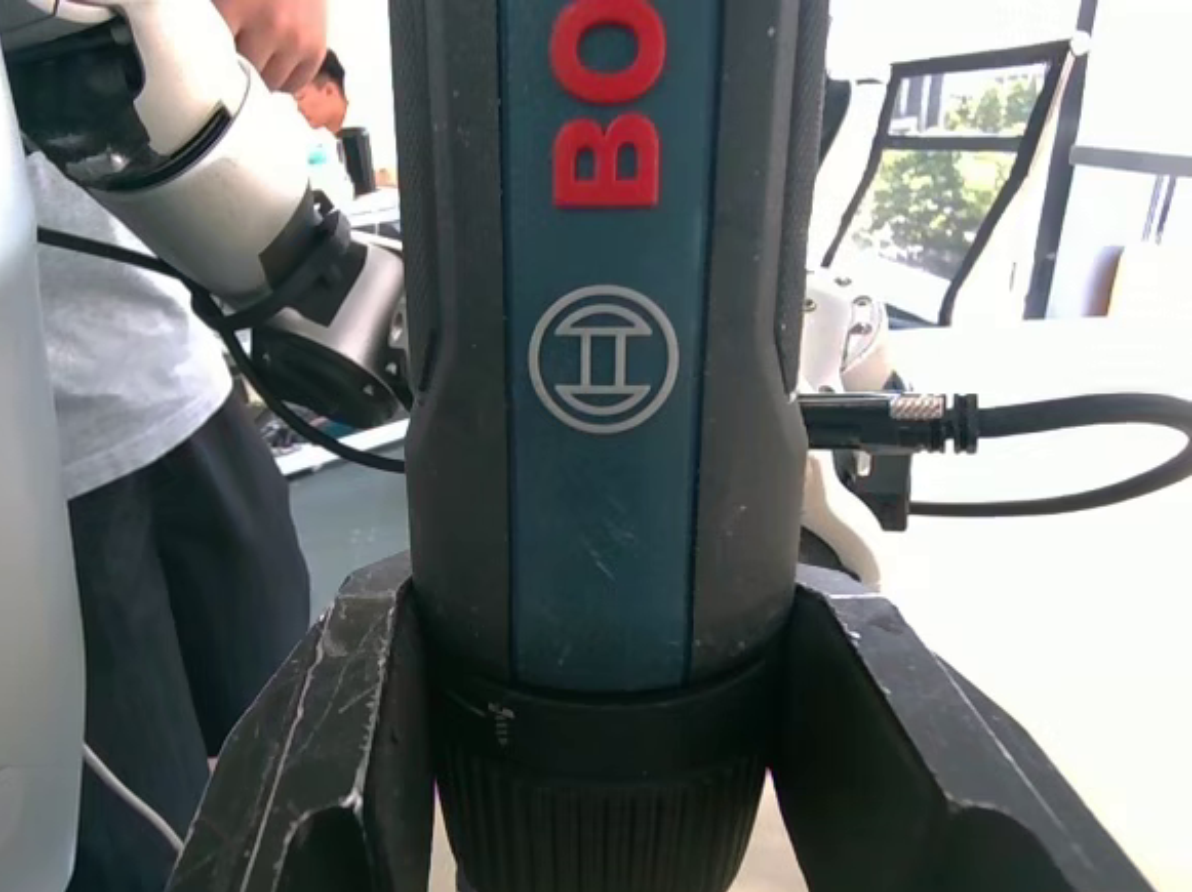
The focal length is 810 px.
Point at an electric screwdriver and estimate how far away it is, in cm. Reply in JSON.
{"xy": [610, 154], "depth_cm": 6.0}
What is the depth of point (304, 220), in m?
0.29
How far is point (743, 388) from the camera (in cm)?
6.6
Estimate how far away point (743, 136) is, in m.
0.06
